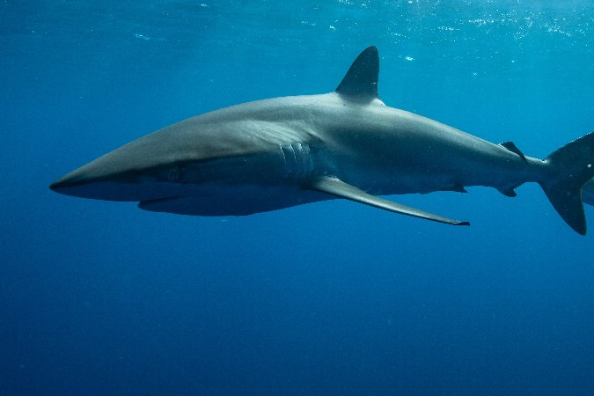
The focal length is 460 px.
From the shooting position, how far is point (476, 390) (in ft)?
55.5

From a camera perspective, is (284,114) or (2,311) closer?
(284,114)

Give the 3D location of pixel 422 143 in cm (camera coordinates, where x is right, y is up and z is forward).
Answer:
(122, 53, 422)

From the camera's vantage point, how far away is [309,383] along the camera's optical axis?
1885 cm

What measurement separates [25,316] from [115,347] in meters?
9.32

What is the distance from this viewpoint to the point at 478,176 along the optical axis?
177 inches

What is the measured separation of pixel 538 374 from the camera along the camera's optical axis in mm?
18596

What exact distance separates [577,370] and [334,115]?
20586 millimetres

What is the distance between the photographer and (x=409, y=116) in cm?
446

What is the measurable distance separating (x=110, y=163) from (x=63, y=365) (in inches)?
877

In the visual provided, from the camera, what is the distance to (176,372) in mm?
20004

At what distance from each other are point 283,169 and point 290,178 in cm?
11

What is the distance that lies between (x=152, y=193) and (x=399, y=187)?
237 centimetres

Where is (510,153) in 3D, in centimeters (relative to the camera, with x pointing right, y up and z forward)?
(233, 48, 465)

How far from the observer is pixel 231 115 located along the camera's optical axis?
375 centimetres

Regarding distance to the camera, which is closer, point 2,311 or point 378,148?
point 378,148

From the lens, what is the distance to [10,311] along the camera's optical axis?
100 feet

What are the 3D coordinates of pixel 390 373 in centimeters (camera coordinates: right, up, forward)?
(392, -685, 1889)

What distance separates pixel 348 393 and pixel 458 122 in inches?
2505

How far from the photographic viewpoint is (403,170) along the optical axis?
163 inches
